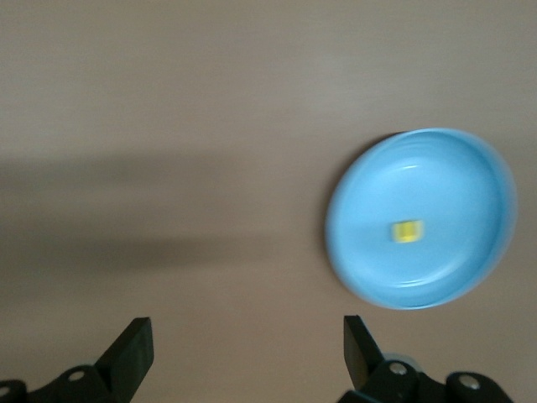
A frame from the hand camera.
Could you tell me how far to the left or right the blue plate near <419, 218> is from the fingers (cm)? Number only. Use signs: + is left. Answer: -17.5
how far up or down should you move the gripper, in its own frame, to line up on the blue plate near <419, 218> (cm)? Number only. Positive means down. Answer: -2.0
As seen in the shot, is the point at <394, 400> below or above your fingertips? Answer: below
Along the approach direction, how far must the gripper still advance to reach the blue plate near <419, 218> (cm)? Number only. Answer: 19.1
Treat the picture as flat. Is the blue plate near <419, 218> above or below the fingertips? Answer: above
